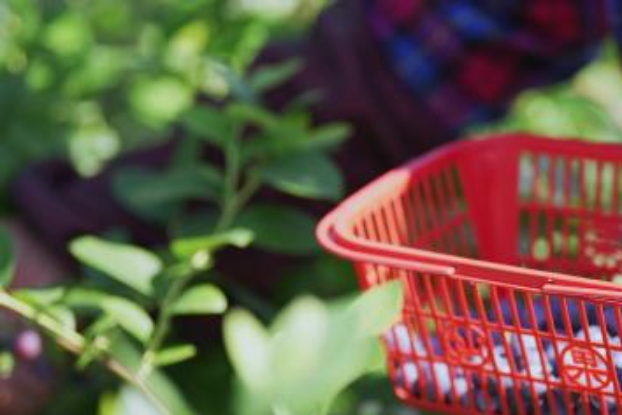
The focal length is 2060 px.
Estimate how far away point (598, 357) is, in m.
0.836
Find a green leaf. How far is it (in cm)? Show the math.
Pixel: (164, 189)
Edge pixels: (115, 194), (218, 183)
Size in the image = √((218 − 115)² + (194 − 183)²) = 104 px
Real size ≈ 5.5 cm
Distance from the camera = focal length × real size ÷ size in the image = 2060 × 5.5 ÷ 104 = 108.9 cm
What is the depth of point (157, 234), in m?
1.246
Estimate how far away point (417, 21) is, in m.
1.229
